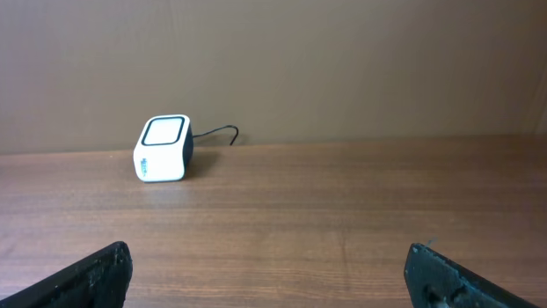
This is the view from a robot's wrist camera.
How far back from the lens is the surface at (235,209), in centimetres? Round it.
The surface at (235,209) sits 43 cm from the camera.

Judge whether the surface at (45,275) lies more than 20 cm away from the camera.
Yes

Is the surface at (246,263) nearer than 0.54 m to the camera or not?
Yes

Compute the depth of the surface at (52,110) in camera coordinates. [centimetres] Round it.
From the viewpoint of this photo, the surface at (52,110) is 63 cm away.

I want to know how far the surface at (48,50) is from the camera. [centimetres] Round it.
The camera sees the surface at (48,50) at a depth of 57 cm.

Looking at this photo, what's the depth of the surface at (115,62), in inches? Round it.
The camera sees the surface at (115,62) at a depth of 23 in.

